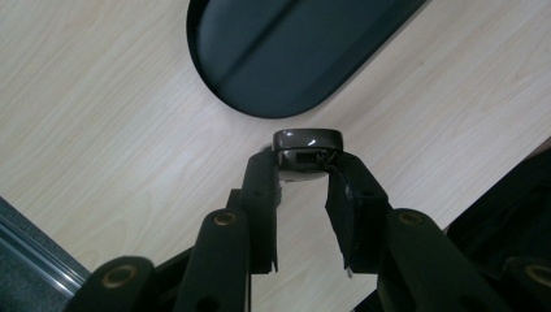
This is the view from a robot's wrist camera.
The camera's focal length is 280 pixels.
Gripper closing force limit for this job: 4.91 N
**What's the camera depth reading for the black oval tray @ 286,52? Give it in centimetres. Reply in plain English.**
Maybe 28cm.

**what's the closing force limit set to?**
4.91 N

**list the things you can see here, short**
A gripper, a small shiny dark object, a dark tray and a light wood-grain surface.

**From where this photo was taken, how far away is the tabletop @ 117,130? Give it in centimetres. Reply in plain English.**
It's about 29cm away.

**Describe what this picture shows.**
A wrist-camera view of a dark two-finger gripper with a small, shiny dark object at its fingertips, above a light wood-grain surface with a dark round-ended tray on it.

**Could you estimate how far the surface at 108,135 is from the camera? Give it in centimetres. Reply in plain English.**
The depth is 29cm.

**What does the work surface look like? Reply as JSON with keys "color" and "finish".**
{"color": "light beige", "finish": "wood grain"}

